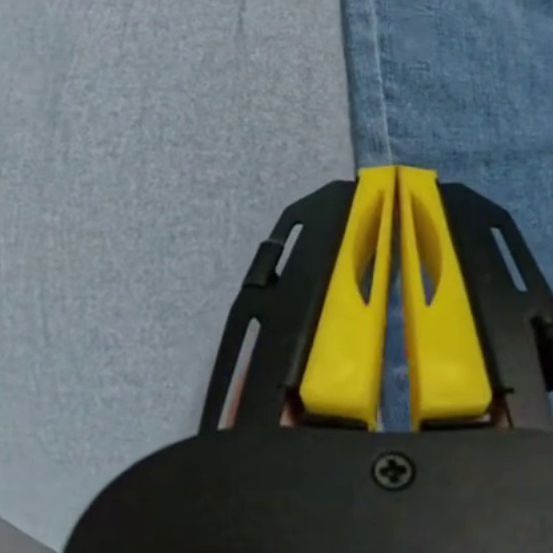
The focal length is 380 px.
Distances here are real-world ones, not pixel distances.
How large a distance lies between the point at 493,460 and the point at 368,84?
0.517 ft

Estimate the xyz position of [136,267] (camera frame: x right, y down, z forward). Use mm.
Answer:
(-58, -2, 158)

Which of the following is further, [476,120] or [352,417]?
[476,120]

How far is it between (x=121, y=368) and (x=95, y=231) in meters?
0.058

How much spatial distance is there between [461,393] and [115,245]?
0.140m

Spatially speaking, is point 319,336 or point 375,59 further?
point 375,59

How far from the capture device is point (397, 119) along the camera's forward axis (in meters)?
0.157

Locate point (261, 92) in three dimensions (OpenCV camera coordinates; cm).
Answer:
(-0.9, -7.8, 15.2)

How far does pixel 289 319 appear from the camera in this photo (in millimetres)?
81

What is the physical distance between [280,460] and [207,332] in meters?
0.109

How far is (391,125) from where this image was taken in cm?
15.7

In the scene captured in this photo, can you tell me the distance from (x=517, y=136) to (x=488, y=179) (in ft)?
0.111

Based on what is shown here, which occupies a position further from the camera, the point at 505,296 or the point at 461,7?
the point at 461,7

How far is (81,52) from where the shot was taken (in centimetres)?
14.2

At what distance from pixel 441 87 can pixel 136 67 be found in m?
0.146

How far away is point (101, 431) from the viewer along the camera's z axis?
0.543ft

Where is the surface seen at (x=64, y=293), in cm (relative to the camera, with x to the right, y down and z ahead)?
(-9.2, 1.2, 15.6)

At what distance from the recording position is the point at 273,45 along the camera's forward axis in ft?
0.490

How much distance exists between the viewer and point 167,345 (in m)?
0.163

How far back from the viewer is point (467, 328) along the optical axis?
0.070m

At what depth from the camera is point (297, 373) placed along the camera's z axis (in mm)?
73
